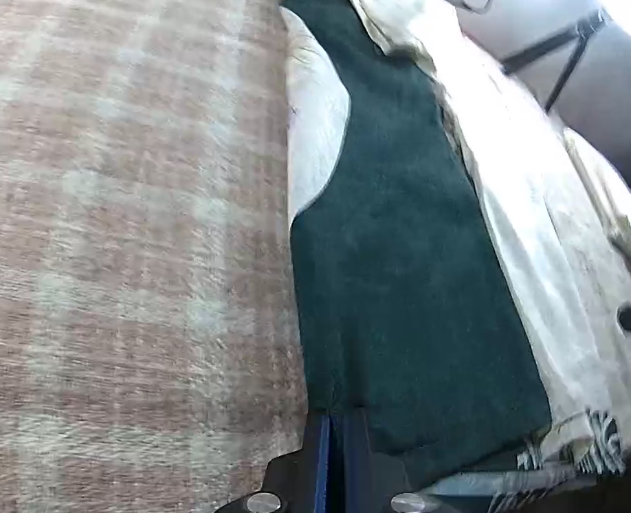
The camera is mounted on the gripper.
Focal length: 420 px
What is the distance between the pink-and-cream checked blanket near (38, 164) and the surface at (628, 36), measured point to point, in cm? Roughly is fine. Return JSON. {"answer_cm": 85}
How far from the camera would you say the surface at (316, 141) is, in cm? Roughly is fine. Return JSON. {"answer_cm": 19}
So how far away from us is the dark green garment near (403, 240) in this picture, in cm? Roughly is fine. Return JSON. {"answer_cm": 19}
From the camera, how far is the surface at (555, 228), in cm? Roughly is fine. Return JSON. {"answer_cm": 31}
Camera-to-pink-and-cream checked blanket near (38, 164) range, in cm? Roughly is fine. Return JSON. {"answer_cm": 12}
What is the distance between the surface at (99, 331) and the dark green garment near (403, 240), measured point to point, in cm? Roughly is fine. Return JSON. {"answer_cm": 13}
